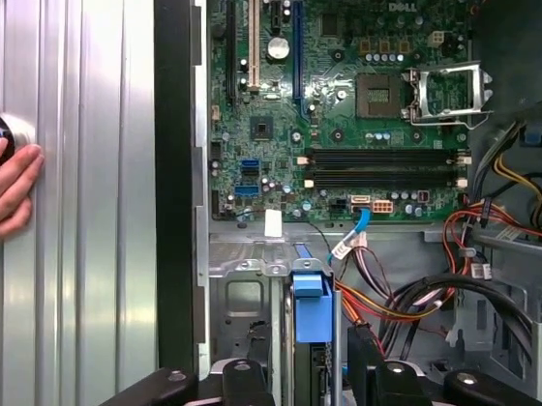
Judging by eye, the motherboard at (x=348, y=101) is 36.7 cm from the camera.
Pixel (x=51, y=50) sits 38.5 cm from the camera.
The camera's distance to pixel (x=253, y=174) comes out to 36.2 cm.
The camera is separated from pixel (x=399, y=136) by 36.8 cm.
The image puts pixel (x=239, y=174) at a depth of 36.9 cm.
